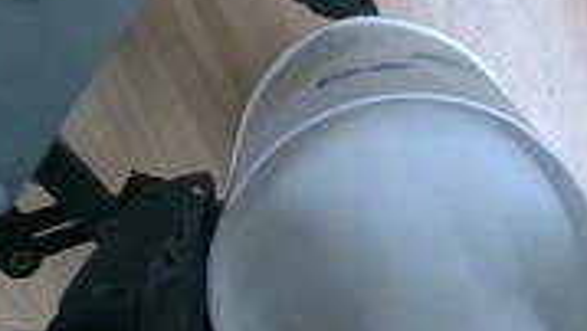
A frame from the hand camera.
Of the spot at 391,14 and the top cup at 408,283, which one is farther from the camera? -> the spot at 391,14
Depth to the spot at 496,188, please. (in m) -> about 0.086 m
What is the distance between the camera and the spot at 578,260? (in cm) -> about 8.7 cm
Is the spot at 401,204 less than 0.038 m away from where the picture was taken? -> no
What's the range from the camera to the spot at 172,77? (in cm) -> about 29.7 cm
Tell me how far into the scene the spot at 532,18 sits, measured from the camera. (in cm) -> about 28.7 cm
